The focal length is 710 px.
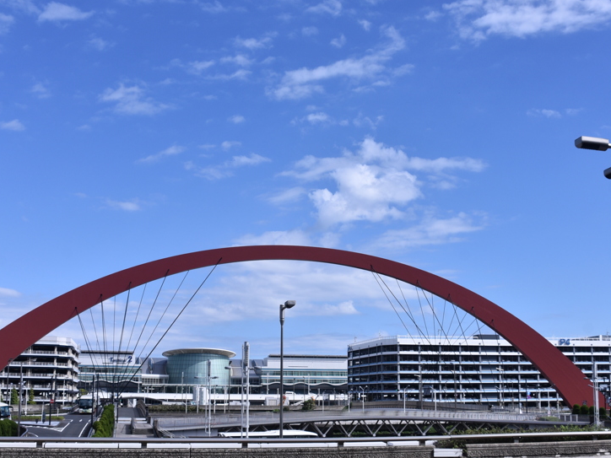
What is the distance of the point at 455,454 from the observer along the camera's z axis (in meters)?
15.6

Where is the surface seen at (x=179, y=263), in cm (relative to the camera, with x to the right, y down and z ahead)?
(-940, 260, 5349)

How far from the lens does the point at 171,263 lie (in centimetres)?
5336

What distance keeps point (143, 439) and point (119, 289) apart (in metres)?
38.6

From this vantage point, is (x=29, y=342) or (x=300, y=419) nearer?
(x=29, y=342)

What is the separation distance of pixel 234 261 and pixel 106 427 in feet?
49.2

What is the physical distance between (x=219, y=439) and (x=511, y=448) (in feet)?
21.7

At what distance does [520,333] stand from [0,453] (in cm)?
4859

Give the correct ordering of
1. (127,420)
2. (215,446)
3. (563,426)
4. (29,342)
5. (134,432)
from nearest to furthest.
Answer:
1. (215,446)
2. (563,426)
3. (29,342)
4. (134,432)
5. (127,420)

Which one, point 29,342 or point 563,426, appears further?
point 29,342

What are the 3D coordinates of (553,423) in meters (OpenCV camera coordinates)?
(21.32, 16.80, 59.89)

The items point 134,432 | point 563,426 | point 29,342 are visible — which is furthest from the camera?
point 134,432

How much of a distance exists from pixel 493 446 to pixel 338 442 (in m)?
3.57

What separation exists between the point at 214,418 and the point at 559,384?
31875mm

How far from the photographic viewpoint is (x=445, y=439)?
16139 mm

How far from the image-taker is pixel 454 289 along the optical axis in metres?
56.9

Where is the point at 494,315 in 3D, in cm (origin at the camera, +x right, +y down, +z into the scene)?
(1518, 700, 5636)

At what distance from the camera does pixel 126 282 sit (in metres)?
52.4

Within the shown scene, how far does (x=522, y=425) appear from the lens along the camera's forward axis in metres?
67.2

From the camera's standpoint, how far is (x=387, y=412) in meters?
73.6

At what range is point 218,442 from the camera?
15.4 meters

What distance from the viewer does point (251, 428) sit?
7228 cm

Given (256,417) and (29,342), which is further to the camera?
(256,417)
